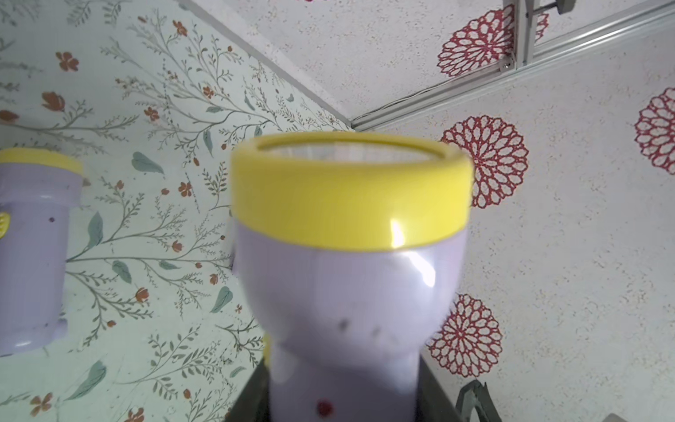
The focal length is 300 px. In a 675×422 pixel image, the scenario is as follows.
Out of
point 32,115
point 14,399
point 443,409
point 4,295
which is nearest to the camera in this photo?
point 443,409

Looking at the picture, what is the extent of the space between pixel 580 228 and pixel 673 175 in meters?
0.161

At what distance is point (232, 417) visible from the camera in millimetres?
70

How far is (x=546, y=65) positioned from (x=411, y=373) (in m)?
0.757

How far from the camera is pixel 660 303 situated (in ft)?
1.667

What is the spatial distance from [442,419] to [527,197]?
67.9 centimetres

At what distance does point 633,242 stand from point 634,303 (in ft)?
0.337

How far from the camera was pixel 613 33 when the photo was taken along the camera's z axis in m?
0.534

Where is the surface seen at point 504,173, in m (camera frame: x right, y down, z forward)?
(0.372, -0.080, 0.649)

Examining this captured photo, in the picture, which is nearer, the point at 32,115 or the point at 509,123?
the point at 32,115

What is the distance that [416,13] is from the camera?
47.7 centimetres

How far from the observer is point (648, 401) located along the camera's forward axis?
20.14 inches

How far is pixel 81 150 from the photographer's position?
252 mm

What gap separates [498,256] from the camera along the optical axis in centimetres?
64.8

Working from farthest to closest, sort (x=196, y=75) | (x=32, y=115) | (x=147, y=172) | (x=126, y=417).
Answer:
1. (x=196, y=75)
2. (x=147, y=172)
3. (x=126, y=417)
4. (x=32, y=115)

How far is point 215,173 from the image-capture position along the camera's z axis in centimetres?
36.1

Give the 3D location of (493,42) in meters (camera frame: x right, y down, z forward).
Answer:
(0.312, -0.316, 0.571)

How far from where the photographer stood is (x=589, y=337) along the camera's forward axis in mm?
558

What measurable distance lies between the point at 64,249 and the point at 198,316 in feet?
0.447

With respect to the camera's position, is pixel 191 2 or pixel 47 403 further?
pixel 191 2

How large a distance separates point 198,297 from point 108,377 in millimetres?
90

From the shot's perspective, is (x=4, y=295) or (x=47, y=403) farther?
(x=47, y=403)

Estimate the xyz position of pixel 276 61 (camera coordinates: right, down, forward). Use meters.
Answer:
(-0.105, -0.242, 0.507)
